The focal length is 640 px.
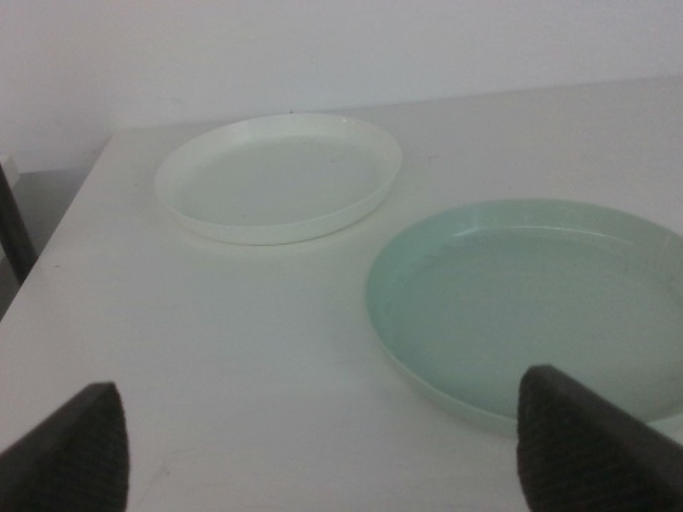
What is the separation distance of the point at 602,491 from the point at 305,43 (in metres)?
0.54

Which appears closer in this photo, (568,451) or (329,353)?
(568,451)

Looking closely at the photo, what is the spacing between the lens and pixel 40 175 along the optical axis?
25.23 inches

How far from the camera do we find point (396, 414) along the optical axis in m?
0.30

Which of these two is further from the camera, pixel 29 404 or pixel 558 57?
pixel 558 57

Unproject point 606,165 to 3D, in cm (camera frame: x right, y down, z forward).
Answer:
(19.5, -6.7, 49.0)

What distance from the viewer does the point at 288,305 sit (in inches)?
14.91

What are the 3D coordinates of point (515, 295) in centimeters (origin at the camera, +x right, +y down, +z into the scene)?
(9.7, 2.2, 36.8)

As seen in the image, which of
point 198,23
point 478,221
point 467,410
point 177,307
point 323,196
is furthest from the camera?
point 198,23

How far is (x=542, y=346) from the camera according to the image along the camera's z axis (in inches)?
13.14

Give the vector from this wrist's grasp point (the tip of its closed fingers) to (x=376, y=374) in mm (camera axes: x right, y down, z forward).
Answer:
(20, 29, 206)

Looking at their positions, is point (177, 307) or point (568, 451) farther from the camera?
point (177, 307)

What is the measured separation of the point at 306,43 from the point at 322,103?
0.06 meters

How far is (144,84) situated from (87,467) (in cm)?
55.6

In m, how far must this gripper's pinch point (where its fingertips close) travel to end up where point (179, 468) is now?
0.19

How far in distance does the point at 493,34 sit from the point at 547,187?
0.628 feet

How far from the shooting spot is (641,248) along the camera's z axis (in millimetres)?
396

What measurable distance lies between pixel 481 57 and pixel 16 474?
582mm

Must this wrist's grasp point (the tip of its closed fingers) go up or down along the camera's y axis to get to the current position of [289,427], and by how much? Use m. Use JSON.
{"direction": "down", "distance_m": 0.049}

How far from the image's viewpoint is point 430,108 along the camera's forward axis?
612 mm

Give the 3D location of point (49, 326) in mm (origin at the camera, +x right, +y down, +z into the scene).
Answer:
(-175, 42, 379)

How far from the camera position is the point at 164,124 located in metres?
0.62

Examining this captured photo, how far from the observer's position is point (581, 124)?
55.8cm

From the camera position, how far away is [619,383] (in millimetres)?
311

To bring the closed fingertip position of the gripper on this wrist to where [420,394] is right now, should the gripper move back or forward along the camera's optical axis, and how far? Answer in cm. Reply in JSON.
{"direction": "forward", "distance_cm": 19.4}

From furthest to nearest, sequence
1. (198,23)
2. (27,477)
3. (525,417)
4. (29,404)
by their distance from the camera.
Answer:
(198,23), (29,404), (525,417), (27,477)

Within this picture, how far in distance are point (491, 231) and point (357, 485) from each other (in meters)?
0.21
